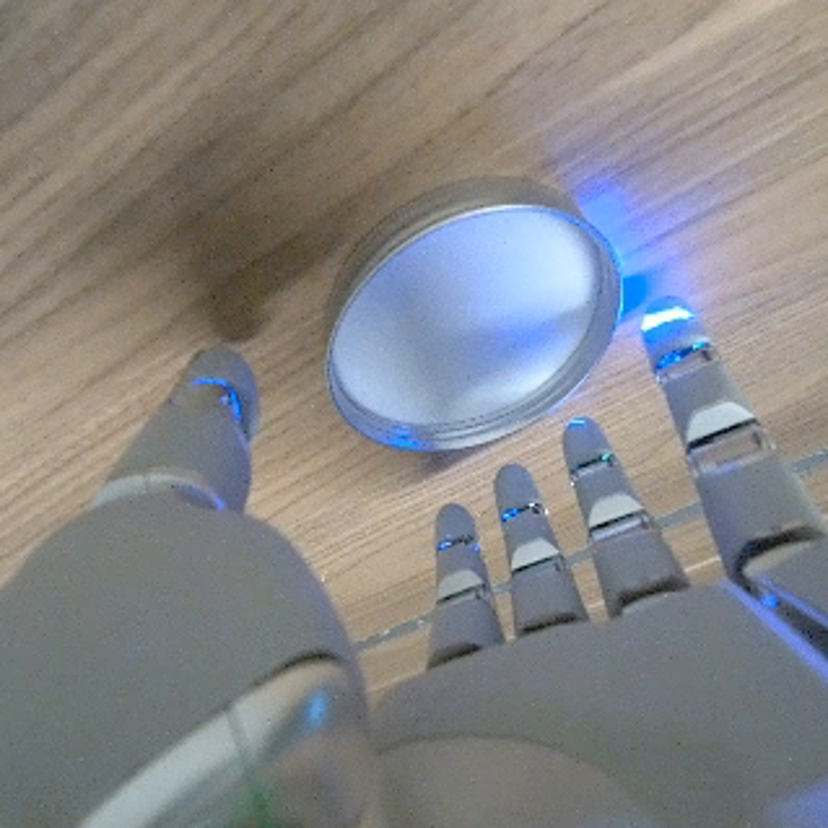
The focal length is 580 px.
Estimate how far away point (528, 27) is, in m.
0.113
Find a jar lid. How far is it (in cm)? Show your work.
Location: (476, 315)
Edge pixels: (335, 402), (595, 229)
Size in the image = sqrt((595 - 335)^2 + (402 - 229)^2) = 312 px
Physical size ≈ 8.3 cm
Depth = focal length * physical size / size in the image = 580 * 8.3 / 312 = 15.4 cm
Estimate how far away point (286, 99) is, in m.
0.114
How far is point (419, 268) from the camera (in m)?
0.144
